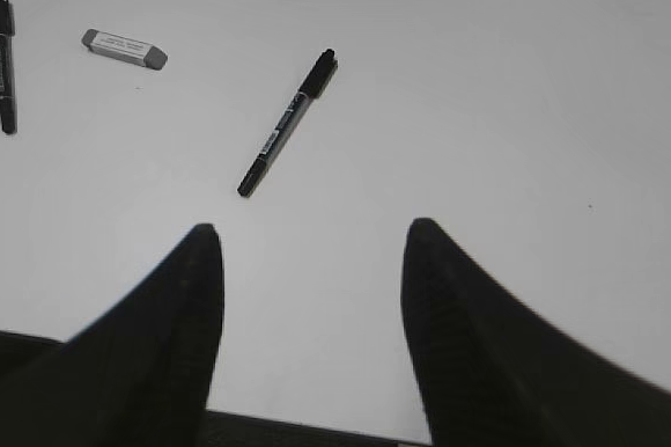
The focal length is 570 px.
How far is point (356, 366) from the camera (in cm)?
33.1
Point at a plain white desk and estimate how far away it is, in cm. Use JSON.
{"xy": [506, 99], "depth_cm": 43.4}
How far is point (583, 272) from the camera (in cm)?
36.3
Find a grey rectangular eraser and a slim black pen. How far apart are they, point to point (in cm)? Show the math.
Grey rectangular eraser: at (123, 49), depth ≈ 44.0 cm
Slim black pen: at (286, 123), depth ≈ 40.8 cm
Offset across the image ≈ 14.0 cm
Depth offset = 44.0 - 40.8 = 3.2 cm
Straight-line distance = sqrt(offset across the image^2 + depth offset^2) = sqrt(14.0^2 + 3.2^2) = 14.4 cm
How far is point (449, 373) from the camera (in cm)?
9.1
